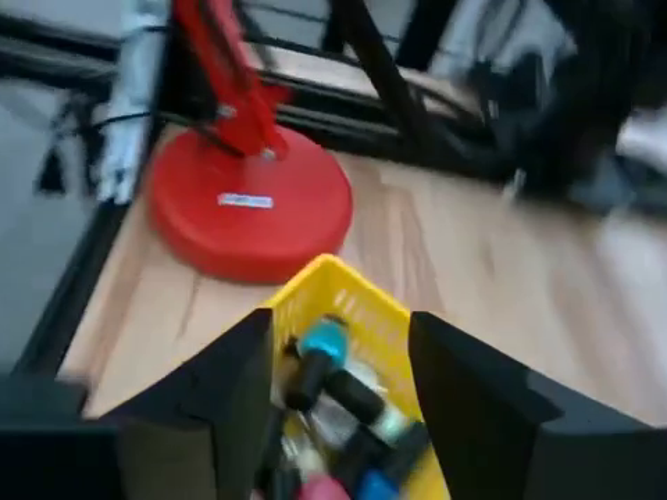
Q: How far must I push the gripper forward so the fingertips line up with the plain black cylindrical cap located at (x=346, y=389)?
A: around 83 mm
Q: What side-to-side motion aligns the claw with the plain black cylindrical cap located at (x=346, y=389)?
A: 13 mm to the right
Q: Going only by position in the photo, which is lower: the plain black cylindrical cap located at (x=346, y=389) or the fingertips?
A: the plain black cylindrical cap located at (x=346, y=389)
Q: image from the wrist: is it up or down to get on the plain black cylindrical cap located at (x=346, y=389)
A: down
